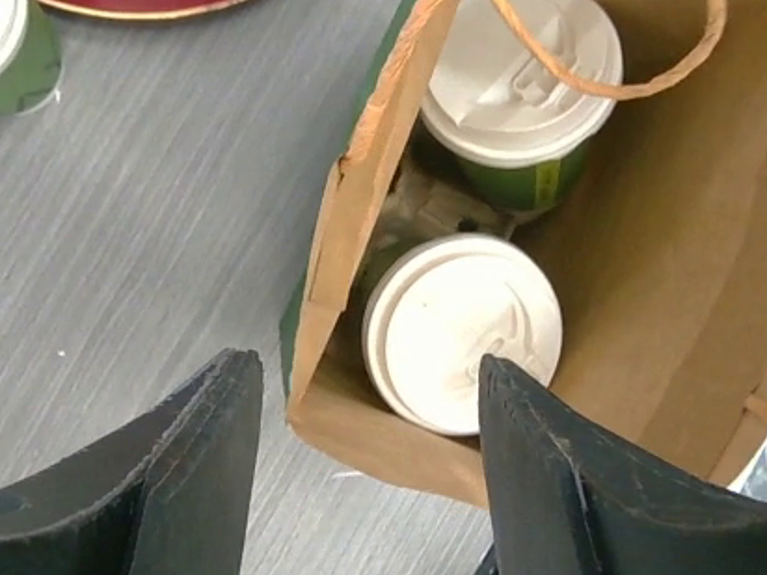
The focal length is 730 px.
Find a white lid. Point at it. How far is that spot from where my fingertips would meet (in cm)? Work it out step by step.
Where the fingertips would meet: pixel (366, 365), depth: about 14.9 cm
White lid: pixel (466, 298), depth: about 31.2 cm
Ahead = object depth - fingertip depth = 31.2 - 14.9 = 16.3 cm
Right of the fingertips: about 3.9 cm
Down from the fingertips: about -0.8 cm
Total distance = sqrt(ahead^2 + right^2 + down^2) = sqrt(16.3^2 + 3.9^2 + (-0.8)^2) = 16.8 cm
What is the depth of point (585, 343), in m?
0.318
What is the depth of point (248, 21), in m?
0.439
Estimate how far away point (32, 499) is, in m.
0.074
